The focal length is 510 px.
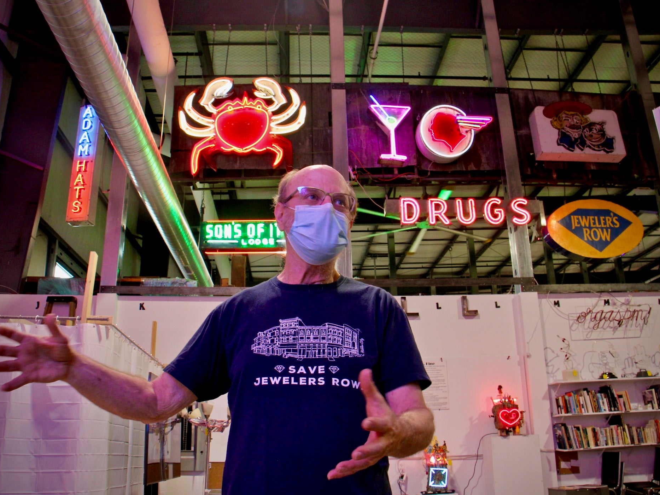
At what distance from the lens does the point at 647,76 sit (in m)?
8.37

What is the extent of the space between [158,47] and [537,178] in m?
6.13

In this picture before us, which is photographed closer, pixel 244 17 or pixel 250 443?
pixel 250 443

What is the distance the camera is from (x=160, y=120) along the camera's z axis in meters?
10.2

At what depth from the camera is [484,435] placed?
6.01 meters

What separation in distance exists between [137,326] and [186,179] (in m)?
2.64

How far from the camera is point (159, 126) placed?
10.3 meters

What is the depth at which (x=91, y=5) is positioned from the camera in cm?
392

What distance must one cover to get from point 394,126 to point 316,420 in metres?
7.08

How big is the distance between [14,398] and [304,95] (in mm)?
6075

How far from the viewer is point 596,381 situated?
6045mm

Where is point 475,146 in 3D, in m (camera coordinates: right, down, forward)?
(2.34, -1.62, 8.18)

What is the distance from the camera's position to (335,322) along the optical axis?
145 centimetres

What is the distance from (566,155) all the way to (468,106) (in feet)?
5.58

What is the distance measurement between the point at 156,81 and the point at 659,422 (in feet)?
27.9

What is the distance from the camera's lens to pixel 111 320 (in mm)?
4563

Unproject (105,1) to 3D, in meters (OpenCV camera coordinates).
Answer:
(-3.57, -3.91, 8.07)

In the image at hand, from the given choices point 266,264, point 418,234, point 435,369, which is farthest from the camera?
point 266,264

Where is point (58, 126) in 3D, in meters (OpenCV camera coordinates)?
(-3.91, -1.74, 7.30)

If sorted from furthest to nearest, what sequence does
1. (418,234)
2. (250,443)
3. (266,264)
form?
(266,264)
(418,234)
(250,443)

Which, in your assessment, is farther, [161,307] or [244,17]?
[244,17]

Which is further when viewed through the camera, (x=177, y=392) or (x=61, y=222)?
(x=61, y=222)

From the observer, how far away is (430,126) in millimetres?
8003
